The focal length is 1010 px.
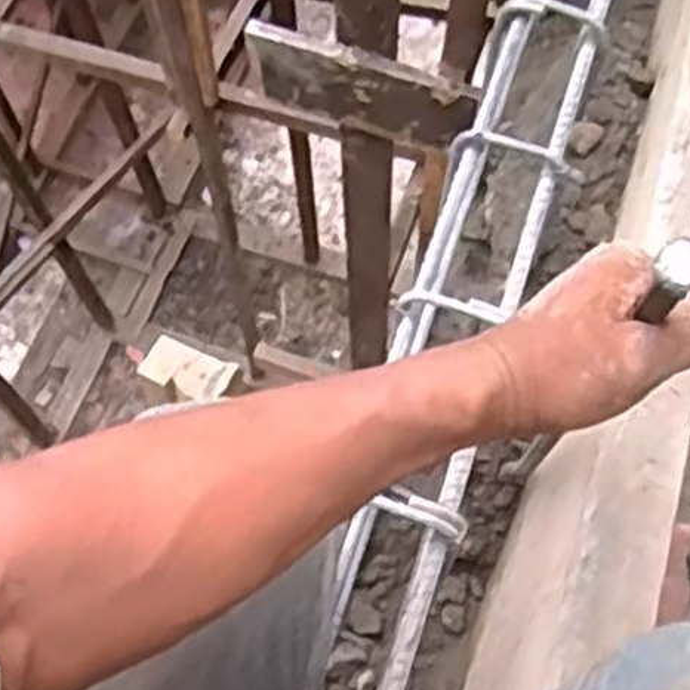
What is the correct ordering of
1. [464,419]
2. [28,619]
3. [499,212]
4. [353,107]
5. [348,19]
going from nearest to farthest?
1. [28,619]
2. [464,419]
3. [499,212]
4. [348,19]
5. [353,107]

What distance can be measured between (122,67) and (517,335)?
2338 millimetres

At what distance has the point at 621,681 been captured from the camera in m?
0.527

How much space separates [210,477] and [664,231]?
16.28 inches

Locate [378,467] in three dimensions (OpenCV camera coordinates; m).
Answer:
(0.013, 0.048, 0.402)

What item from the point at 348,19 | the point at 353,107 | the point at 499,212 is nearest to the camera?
the point at 499,212

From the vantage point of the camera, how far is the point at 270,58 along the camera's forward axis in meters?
1.273

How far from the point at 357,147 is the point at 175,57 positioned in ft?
3.260

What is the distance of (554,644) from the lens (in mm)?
563

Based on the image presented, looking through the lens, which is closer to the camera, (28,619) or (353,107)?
(28,619)

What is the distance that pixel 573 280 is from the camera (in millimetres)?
431

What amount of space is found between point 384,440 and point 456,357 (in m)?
0.053

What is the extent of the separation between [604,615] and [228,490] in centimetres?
29.0

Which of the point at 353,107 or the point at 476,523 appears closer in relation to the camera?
the point at 476,523

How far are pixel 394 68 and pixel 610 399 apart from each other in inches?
34.93

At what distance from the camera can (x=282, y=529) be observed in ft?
1.237

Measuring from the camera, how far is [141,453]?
1.155 ft

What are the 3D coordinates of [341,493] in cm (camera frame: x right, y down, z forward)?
(-0.1, 5.7, 39.3)

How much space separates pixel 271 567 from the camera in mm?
379

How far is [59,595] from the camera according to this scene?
12.89 inches

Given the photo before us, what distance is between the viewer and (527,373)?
0.421m

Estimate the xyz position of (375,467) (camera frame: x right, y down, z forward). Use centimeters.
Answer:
(1.2, 4.8, 40.0)

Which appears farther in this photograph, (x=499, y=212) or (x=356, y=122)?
(x=356, y=122)
